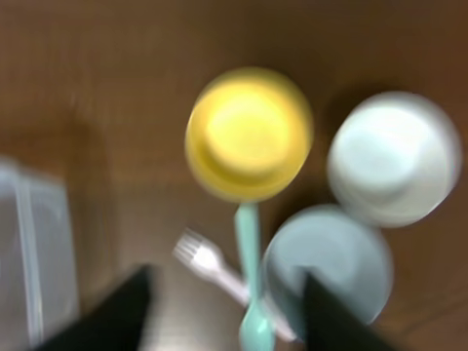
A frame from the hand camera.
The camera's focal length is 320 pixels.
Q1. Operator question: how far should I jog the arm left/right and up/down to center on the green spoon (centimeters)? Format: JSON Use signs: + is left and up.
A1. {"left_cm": -3.5, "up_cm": -21.9}

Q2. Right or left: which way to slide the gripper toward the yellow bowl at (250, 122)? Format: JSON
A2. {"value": "right"}

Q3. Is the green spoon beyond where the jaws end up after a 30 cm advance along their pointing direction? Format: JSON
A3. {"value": false}

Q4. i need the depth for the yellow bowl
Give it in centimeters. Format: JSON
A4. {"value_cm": 35.5}

